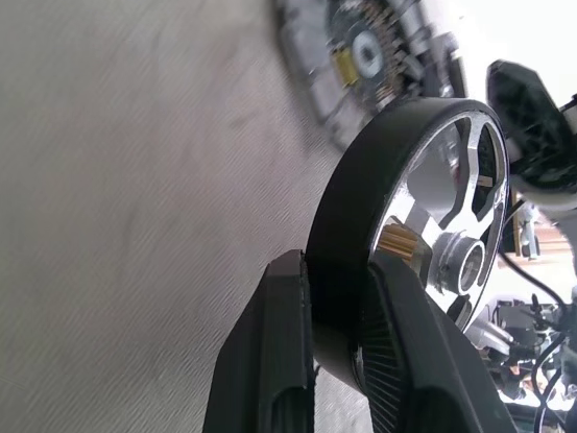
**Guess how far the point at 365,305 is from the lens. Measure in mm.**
78 millimeters

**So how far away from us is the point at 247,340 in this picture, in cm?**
6.7 centimeters

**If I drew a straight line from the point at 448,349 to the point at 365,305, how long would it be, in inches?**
0.7 inches

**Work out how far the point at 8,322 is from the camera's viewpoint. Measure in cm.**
9.9 centimeters

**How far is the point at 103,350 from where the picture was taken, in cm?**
11.6 centimeters

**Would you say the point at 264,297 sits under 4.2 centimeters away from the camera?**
no

